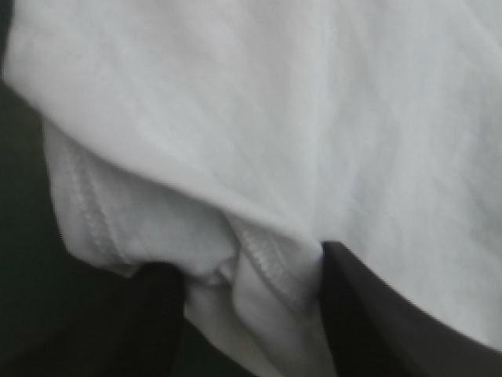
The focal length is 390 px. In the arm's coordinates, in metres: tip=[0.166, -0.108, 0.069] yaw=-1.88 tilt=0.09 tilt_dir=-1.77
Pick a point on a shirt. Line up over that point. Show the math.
Shirt: at (258, 259)
Going straight down, the gripper lands at: (252, 271)
Offset right in the picture ≈ 0.000 m
Offset up in the picture ≈ 0.009 m
Picture right, in the arm's axes = (cos(yaw), sin(yaw)) = (cos(-1.88), sin(-1.88)) = (-0.304, -0.953)
Picture up, in the arm's axes = (-sin(yaw), cos(yaw)) = (0.953, -0.304)
Move = offset right × picture right + offset up × picture up = 0.000 × (-0.304, -0.953) + 0.009 × (0.953, -0.304) = (0.009, -0.003) m
Goal = tip + move = (0.166, -0.108) + (0.009, -0.003) = (0.175, -0.111) m
Distance to move = √(0.009² + (-0.003)²) = 0.009 m
Lined up before moving (within 0.02 m)? 0.009 < 0.02, so yes
